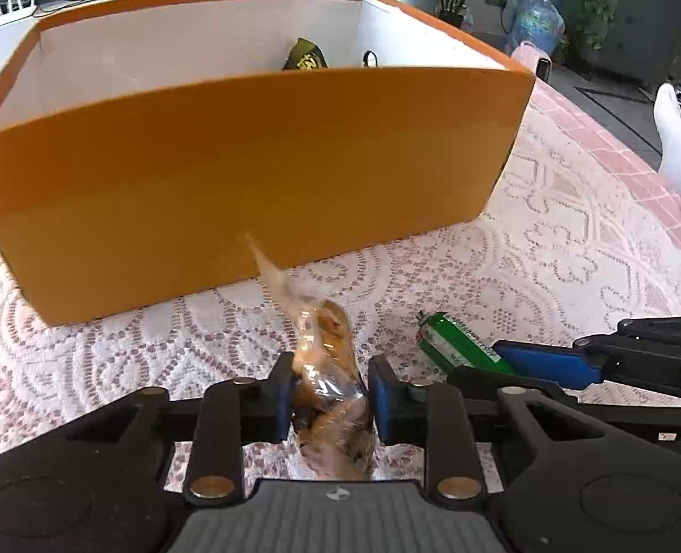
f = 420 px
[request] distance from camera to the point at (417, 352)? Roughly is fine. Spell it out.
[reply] Two hundred eight millimetres
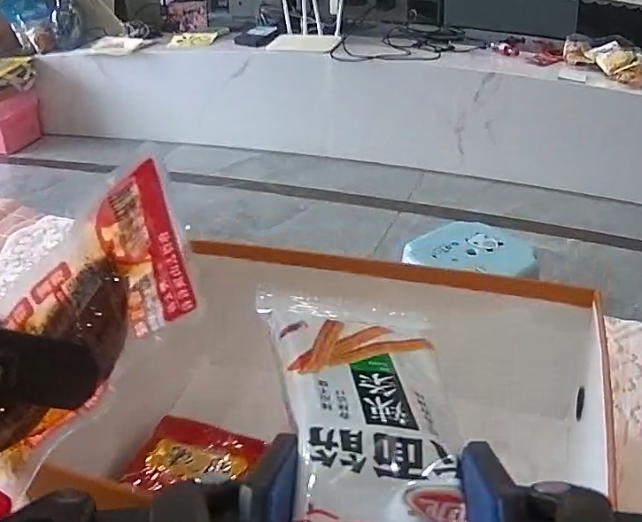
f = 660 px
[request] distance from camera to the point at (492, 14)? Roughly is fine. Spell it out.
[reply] One thousand seven hundred forty-two millimetres
